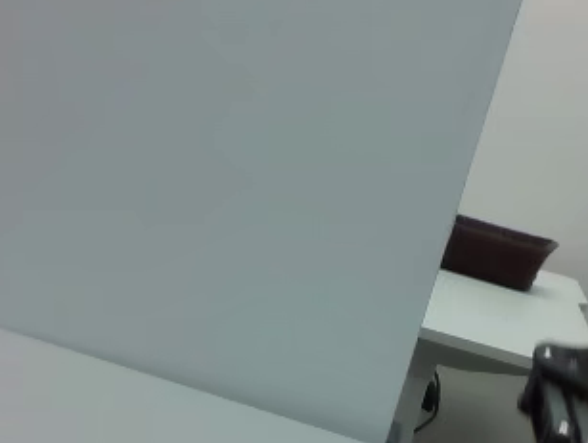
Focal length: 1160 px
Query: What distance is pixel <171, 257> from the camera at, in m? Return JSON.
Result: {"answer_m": 0.870}
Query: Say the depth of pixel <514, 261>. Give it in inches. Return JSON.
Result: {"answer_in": 87.1}
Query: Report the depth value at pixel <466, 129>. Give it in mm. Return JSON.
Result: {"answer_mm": 833}
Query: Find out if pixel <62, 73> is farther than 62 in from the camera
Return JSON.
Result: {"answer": false}
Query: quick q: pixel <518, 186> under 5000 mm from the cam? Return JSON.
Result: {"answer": true}
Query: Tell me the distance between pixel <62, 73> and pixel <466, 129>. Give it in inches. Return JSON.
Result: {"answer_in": 11.7}
